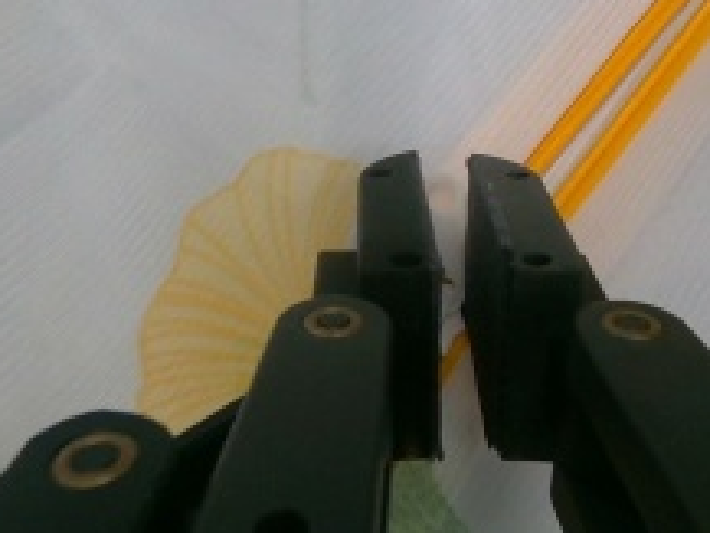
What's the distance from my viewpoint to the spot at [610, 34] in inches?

~5 inches

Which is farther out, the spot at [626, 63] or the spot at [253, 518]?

The spot at [626, 63]

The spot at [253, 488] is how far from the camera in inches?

~2 inches

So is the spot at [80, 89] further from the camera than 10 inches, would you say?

No

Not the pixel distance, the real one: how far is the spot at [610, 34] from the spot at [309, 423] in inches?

~4 inches

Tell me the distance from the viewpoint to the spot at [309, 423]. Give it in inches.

~2 inches

